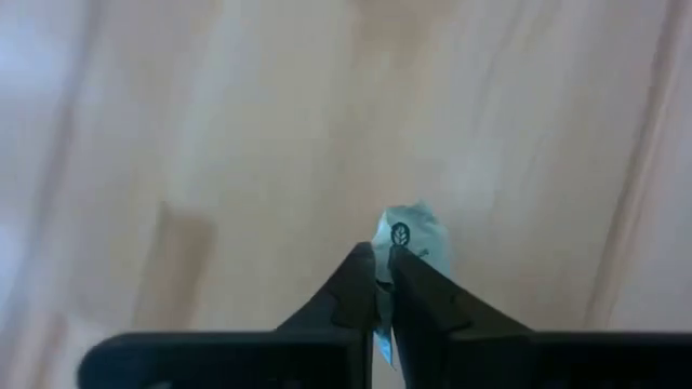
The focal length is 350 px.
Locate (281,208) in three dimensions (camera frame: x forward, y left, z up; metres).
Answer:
(0.132, 0.025, -0.004)

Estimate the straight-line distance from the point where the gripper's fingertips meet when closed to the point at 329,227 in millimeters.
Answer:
29

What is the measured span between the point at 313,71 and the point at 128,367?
0.380ft

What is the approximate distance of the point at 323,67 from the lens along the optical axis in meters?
0.131

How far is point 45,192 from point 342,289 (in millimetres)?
136

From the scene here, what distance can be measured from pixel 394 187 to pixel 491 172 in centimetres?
3.6

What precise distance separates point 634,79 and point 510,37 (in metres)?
0.047

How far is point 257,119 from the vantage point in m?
0.132

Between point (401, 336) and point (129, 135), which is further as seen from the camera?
point (129, 135)

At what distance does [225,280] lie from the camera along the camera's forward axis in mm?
133

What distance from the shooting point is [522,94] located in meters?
0.127

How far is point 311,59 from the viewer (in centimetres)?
13.1

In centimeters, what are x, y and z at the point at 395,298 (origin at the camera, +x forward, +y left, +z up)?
(8.8, -1.2, -2.5)

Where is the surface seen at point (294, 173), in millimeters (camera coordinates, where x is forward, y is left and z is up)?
(131, 20, 9)

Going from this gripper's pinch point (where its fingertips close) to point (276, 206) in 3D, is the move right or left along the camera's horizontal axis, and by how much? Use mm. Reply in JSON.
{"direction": "left", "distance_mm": 37}

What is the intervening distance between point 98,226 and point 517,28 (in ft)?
0.576

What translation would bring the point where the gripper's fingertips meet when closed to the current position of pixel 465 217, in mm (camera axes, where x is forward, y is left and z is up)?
(18, -32, 12)

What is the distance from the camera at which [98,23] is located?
0.443 ft

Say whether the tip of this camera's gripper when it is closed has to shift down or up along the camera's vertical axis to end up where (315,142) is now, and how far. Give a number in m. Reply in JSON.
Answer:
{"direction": "up", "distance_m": 0.040}

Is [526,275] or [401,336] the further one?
[526,275]

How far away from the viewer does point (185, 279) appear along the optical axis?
0.134 metres

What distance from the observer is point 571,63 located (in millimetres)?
126

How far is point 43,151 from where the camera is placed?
0.448 feet

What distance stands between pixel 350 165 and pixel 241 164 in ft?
0.136

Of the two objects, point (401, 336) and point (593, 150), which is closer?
point (401, 336)
